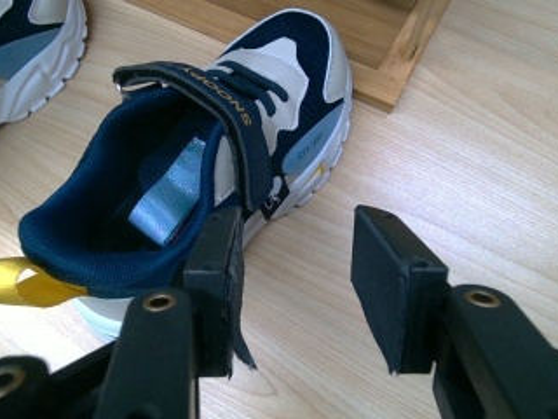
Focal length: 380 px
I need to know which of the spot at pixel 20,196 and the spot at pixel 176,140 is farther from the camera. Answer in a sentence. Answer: The spot at pixel 20,196 is further.
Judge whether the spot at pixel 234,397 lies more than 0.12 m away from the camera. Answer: Yep
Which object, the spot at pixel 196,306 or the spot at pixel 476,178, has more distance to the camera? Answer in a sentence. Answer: The spot at pixel 476,178 sits farther back.
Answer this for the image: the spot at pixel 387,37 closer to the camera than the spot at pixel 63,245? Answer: Nope
